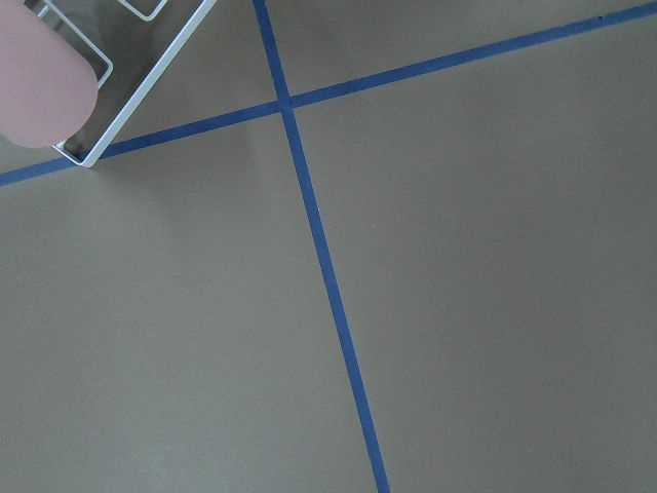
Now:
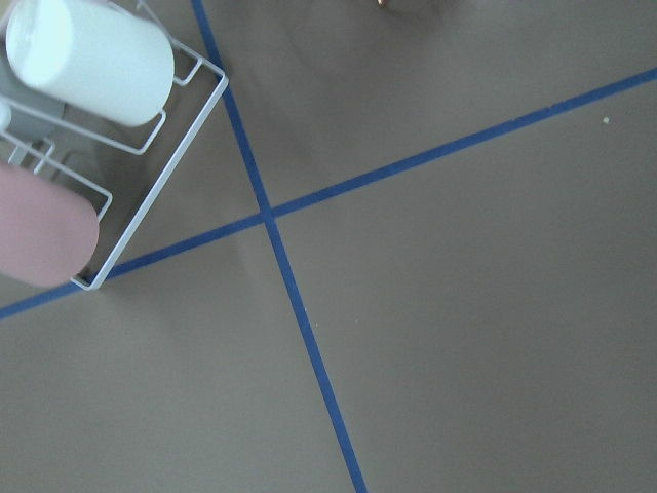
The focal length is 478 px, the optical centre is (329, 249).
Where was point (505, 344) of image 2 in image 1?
[526, 265]
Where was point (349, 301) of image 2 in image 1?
[366, 206]
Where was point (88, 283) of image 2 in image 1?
[80, 160]
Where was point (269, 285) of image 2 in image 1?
[281, 180]
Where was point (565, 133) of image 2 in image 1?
[615, 45]
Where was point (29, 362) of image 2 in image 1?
[9, 242]
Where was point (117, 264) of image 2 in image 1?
[114, 142]
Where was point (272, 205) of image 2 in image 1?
[291, 94]
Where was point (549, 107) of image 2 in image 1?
[602, 15]
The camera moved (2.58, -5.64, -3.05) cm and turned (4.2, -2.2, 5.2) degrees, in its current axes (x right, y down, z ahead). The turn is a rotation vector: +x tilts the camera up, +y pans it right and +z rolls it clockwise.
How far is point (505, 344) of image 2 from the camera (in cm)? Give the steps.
Match in image 1: (526, 265)
Lens distortion: small
Without the rotation = (526, 265) rotated by (-4.2, 2.2, -5.2) degrees = (551, 282)
Shift in y = 282 − 344 = -62 px
Pixels from centre = 282 − 249 = 33 px
Depth = (focal length × move down − pixels from centre × move ahead) / shift = (478 × (-5.64) − 33 × (-3.05)) / (-62) = (-2695.92 − (-100.65)) / (-62) = -2595.27 / (-62) = 41.9 cm
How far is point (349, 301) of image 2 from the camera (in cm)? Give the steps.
Match in image 1: (366, 206)
Lens distortion: small
Without the rotation = (366, 206) rotated by (-4.2, 2.2, -5.2) degrees = (382, 237)
Shift in y = 237 − 301 = -64 px
Pixels from centre = 237 − 249 = -12 px
Depth = (focal length × move down − pixels from centre × move ahead) / shift = (478 × (-5.64) − (-12) × (-3.05)) / (-64) = (-2695.92 − 36.6) / (-64) = -2732.52 / (-64) = 42.7 cm
